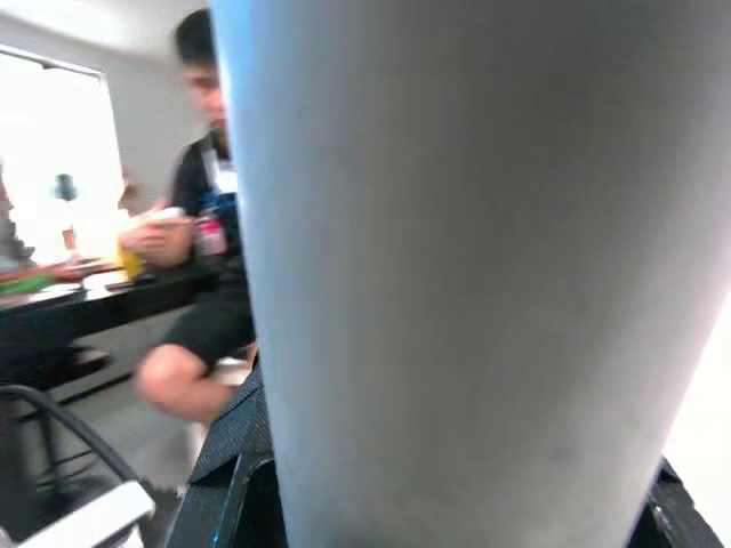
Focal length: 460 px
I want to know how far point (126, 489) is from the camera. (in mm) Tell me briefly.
Looks like 192 mm.
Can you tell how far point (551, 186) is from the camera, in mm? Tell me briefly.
That's 41 mm.
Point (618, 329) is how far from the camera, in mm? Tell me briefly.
Roughly 47 mm from the viewpoint.
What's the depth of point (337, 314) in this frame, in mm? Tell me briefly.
Estimated at 50 mm.
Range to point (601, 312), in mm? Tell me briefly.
46 mm, roughly.
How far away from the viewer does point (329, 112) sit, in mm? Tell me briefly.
43 mm or so.
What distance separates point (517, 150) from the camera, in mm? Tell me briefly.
It's about 40 mm away.
